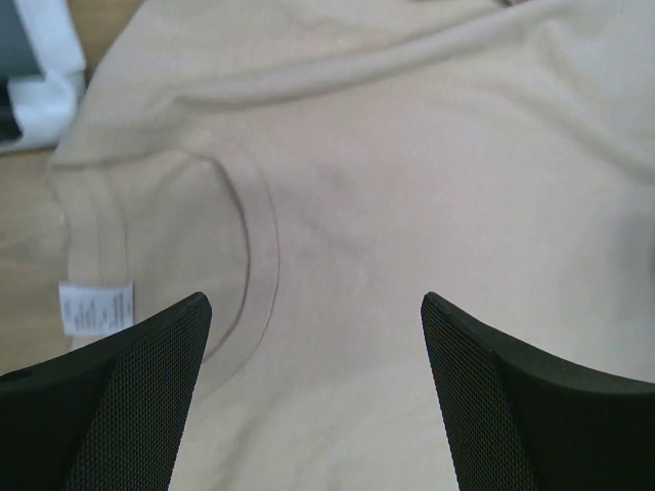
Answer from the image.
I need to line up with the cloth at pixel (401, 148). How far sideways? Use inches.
right 2.1 in

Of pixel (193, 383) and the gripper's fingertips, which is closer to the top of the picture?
the gripper's fingertips

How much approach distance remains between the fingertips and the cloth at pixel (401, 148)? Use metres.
around 0.135 m

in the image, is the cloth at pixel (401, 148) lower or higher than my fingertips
higher

